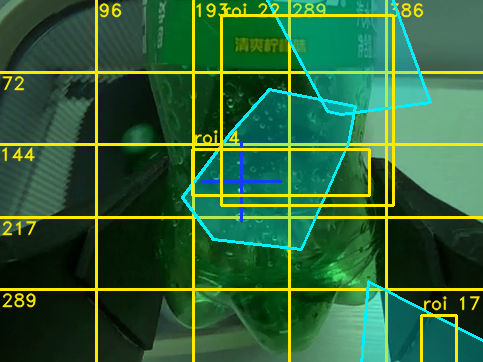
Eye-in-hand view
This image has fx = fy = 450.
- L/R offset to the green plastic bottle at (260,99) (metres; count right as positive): -0.002
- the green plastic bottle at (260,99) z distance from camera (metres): 0.105
